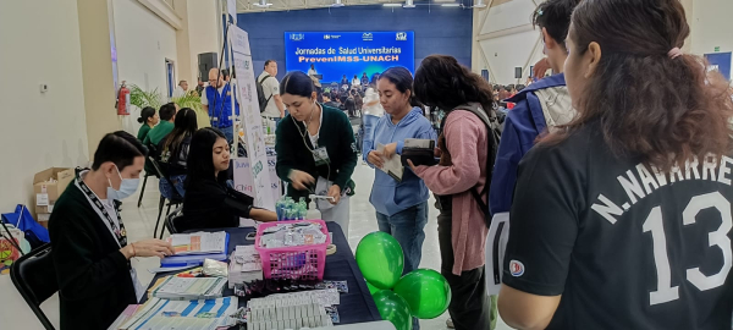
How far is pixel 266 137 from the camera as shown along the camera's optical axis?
5.28 meters

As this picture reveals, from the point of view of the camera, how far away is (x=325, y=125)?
112 inches

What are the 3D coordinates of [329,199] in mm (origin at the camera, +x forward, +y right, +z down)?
(2760, -205, 192)

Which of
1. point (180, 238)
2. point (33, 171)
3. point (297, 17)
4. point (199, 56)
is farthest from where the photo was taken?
point (297, 17)

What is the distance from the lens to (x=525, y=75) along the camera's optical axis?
15602 mm

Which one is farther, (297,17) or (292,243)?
(297,17)

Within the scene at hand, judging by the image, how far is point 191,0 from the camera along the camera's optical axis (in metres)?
12.1

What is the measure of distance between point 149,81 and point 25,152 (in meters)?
5.79

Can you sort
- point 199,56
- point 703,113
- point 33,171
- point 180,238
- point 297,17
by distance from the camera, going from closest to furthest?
point 703,113 < point 180,238 < point 33,171 < point 199,56 < point 297,17

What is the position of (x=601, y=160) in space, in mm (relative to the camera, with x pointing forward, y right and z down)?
(816, 383, -7)

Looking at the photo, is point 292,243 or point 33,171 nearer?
point 292,243

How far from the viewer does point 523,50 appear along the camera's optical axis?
15.7m

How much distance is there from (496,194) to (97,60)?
5.00 metres

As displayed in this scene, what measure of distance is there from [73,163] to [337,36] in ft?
48.3

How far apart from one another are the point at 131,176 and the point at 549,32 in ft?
5.41

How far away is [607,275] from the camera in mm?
849

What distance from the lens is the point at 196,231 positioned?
7.82 feet

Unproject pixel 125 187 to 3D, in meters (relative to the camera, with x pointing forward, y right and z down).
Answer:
(2.00, -0.96, 0.09)

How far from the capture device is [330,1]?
18.2m

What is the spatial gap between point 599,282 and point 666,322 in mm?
149

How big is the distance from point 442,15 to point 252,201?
56.9 feet

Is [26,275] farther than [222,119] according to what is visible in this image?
No

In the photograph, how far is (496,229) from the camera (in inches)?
46.2
